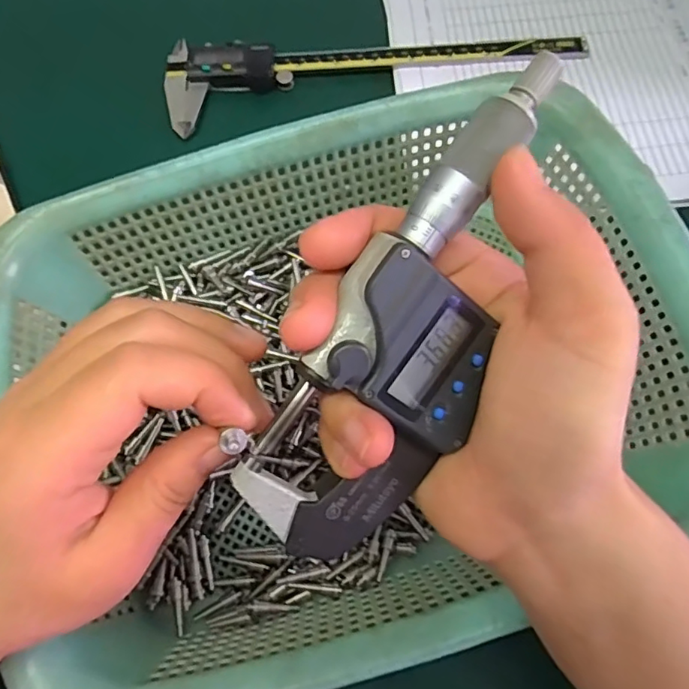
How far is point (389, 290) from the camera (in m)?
0.148
